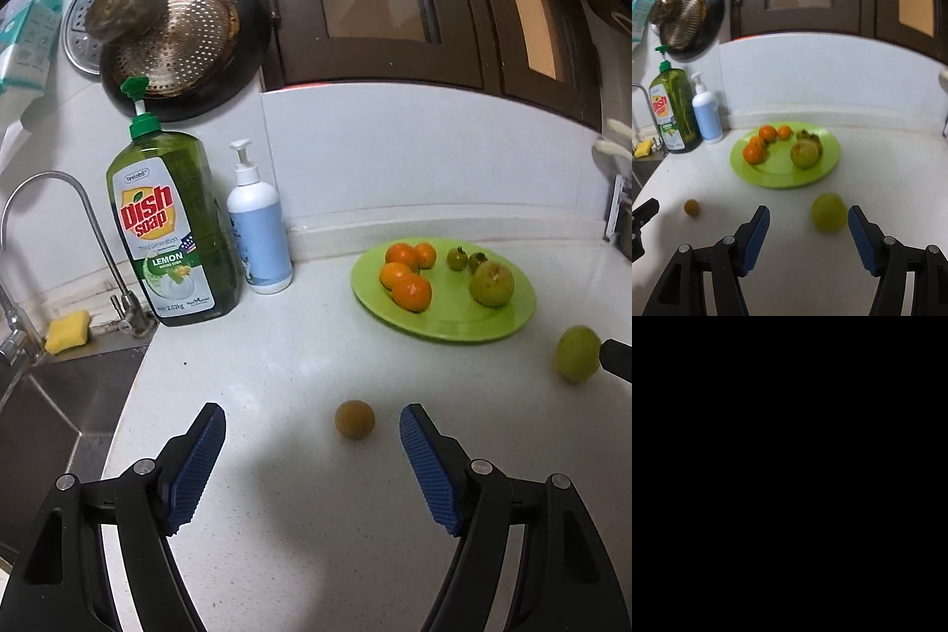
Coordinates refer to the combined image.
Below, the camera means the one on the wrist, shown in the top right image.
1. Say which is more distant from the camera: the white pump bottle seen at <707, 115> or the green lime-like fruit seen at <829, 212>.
The white pump bottle is deeper.
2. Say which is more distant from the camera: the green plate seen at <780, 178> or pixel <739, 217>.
The green plate seen at <780, 178> is deeper.
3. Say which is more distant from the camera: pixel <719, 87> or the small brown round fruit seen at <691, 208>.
Pixel <719, 87> is deeper.
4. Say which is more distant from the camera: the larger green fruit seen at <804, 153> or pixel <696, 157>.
Pixel <696, 157> is deeper.
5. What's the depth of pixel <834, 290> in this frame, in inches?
Estimated at 5.1 inches.
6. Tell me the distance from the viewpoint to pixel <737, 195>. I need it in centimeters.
Approximately 25.5 centimeters.
